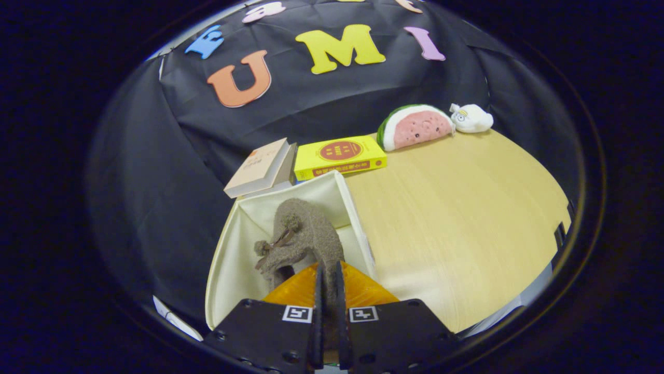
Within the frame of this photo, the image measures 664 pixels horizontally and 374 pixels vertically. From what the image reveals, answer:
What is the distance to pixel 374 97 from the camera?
0.652 meters

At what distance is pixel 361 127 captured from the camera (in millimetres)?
747

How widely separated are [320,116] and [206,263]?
1042mm

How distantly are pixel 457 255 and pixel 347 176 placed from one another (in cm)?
37.1

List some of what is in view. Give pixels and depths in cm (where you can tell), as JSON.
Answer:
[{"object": "grey-brown fuzzy shoe", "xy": [303, 234]}, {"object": "yellow book", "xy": [340, 156], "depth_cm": 47.7}, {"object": "tan book", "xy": [261, 169], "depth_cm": 44.0}, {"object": "orange translucent panel", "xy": [358, 291]}, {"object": "wooden table", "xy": [456, 218], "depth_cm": 27.5}, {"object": "watermelon-slice plush", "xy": [415, 127], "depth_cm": 45.7}]

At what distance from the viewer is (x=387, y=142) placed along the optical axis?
0.497 meters

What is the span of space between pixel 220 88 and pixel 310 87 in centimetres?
49.1

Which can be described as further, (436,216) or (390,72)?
(390,72)

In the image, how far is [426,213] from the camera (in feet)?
1.030

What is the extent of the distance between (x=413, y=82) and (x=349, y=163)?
0.649 m

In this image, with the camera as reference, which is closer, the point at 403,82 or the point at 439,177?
the point at 439,177

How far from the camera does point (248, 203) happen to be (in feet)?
0.829

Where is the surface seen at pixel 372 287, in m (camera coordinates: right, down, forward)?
(0.025, 0.078, 0.096)

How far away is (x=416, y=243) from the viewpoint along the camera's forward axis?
265mm

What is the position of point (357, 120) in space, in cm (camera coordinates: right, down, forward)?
(9.6, -37.7, 72.3)

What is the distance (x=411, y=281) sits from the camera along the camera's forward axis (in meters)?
0.211

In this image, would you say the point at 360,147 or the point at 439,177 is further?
the point at 360,147

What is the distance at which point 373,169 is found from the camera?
480 mm
